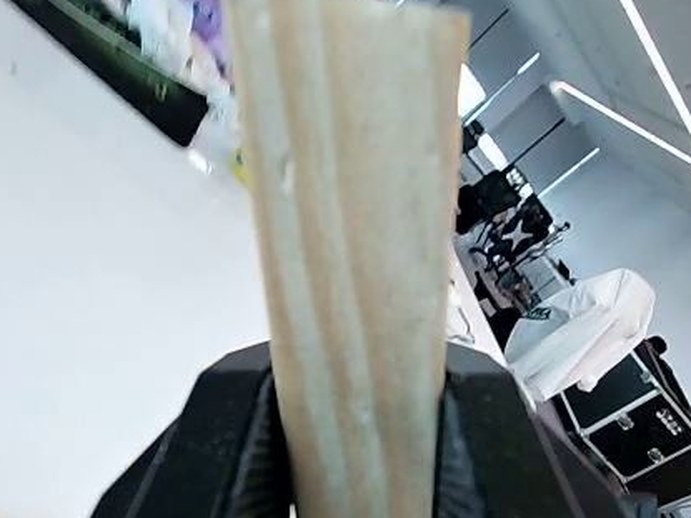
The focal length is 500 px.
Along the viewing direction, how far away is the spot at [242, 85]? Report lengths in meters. Approx. 0.061 m
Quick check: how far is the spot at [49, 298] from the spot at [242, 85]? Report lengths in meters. Approx. 0.282 m
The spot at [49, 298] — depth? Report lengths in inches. Approx. 11.5 in
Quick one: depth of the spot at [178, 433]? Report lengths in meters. Approx. 0.063 m
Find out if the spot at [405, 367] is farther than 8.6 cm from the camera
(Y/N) N
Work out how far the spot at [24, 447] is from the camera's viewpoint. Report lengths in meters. Approx. 0.221 m
